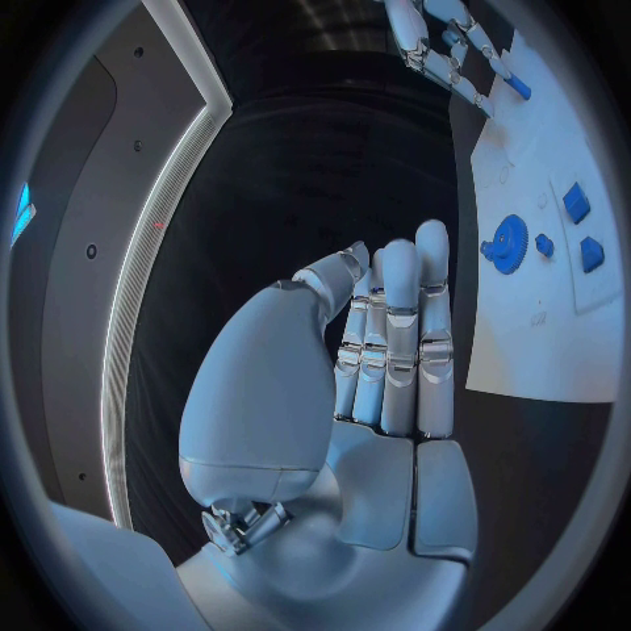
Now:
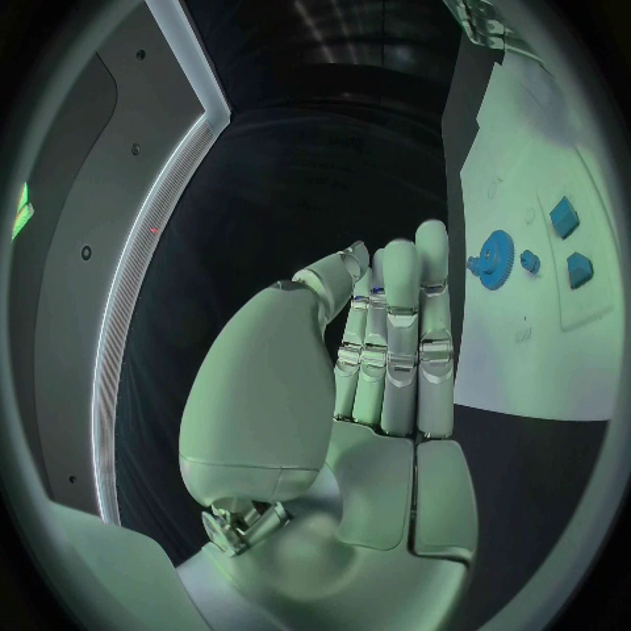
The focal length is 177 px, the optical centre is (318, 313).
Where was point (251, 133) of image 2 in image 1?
[254, 124]
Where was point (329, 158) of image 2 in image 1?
[334, 145]
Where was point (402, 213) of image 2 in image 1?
[411, 200]
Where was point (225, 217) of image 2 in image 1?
[230, 209]
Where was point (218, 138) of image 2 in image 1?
[220, 131]
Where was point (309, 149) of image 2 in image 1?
[314, 137]
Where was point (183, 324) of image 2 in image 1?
[190, 317]
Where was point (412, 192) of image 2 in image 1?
[419, 178]
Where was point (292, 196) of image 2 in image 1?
[298, 185]
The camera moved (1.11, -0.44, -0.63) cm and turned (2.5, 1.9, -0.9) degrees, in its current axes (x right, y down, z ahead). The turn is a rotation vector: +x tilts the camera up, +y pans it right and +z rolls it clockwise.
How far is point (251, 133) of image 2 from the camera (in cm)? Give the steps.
In image 1: (254, 124)
Lens distortion: too large to triangulate
Depth ≈ 102.9 cm
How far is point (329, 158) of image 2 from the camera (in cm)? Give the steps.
In image 1: (334, 145)
Lens distortion: too large to triangulate
Depth ≈ 76.2 cm
